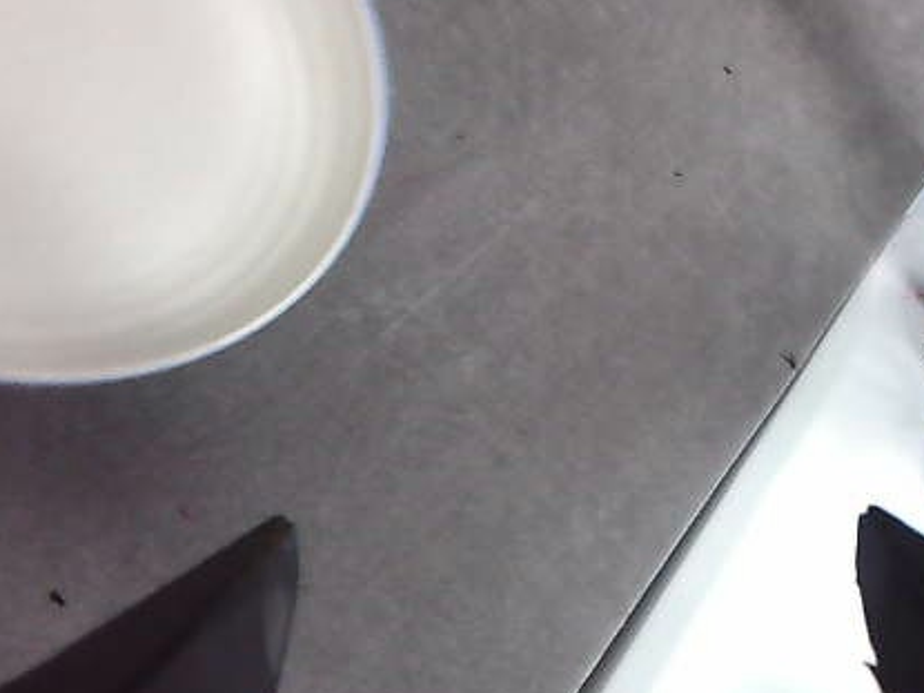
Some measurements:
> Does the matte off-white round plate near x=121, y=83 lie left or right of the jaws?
left
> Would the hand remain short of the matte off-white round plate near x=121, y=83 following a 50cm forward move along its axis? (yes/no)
no
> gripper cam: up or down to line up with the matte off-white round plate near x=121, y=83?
up
